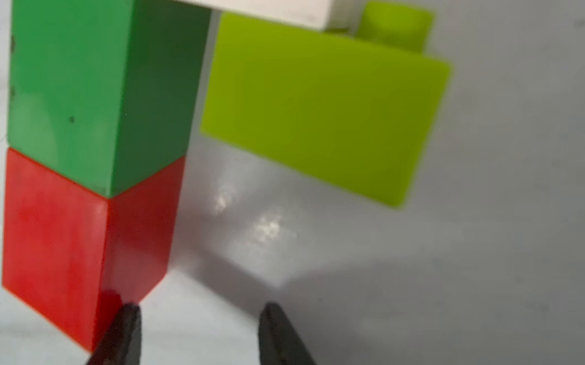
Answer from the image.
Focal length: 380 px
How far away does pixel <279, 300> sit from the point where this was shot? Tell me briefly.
Approximately 4.2 inches.

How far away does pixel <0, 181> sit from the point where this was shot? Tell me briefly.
Approximately 4.8 inches.

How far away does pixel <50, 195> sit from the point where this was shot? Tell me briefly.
Approximately 2.9 inches.

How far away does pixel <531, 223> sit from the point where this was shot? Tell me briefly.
Approximately 3.4 inches.

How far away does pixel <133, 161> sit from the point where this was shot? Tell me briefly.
Approximately 2.9 inches.

